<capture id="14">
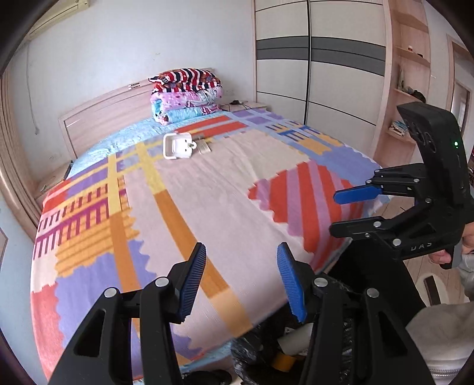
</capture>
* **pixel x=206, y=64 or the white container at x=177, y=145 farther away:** pixel x=206, y=64
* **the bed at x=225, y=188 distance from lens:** 255 millimeters
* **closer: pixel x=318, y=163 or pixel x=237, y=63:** pixel x=318, y=163
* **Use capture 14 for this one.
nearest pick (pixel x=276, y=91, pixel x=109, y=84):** pixel x=109, y=84
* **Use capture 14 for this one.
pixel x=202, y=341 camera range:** 126 millimeters
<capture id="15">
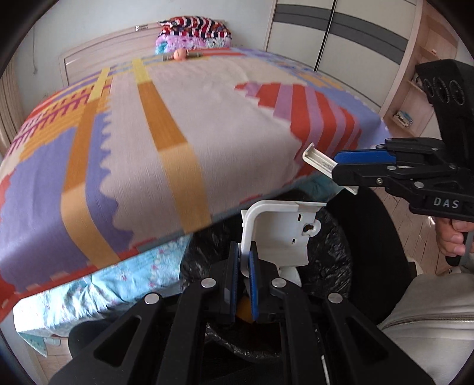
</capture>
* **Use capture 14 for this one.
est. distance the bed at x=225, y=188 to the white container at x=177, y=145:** 153 millimeters
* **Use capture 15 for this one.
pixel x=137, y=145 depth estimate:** 111 millimeters
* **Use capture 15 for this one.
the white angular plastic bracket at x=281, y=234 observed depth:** 126 millimeters
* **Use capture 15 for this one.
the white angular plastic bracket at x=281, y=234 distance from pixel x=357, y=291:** 179 millimeters
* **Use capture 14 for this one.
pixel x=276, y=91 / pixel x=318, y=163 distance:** 1841 millimeters
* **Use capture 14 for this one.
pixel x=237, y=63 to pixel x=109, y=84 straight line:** 1376 millimeters
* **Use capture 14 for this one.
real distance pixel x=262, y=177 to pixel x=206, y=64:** 1864 millimeters
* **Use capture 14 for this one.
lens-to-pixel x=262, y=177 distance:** 274 millimeters
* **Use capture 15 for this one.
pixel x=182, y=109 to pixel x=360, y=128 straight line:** 244 millimeters
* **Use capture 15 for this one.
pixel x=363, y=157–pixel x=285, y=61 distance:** 444 millimeters
